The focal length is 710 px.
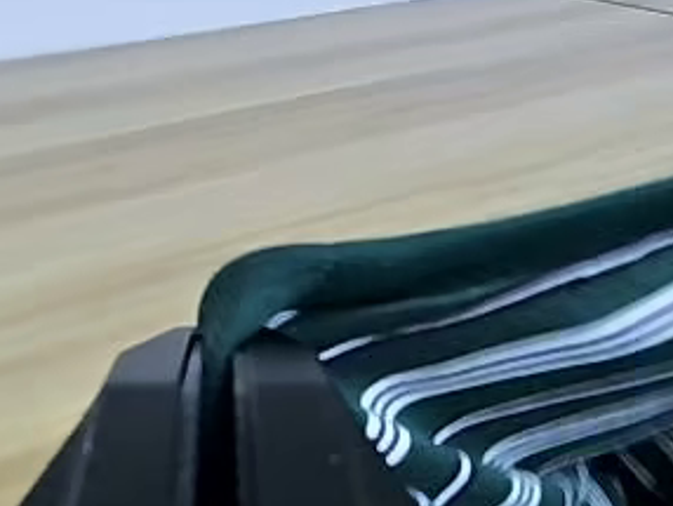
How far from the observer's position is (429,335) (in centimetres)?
11.2

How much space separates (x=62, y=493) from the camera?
0.197 feet

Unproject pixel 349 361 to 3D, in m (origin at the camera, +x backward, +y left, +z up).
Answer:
(-0.104, -0.002, -0.016)

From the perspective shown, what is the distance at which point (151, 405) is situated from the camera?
0.230 feet

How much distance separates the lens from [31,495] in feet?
0.197

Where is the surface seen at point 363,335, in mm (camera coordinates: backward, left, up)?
(-103, -4, -12)

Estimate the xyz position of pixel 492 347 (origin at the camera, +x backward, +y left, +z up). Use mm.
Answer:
(-122, -25, -15)

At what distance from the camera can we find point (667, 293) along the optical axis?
0.141 m

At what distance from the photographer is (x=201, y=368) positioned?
78 millimetres

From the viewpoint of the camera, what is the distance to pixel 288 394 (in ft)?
0.245

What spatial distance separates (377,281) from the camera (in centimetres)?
10.1

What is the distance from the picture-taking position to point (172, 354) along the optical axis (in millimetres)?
79
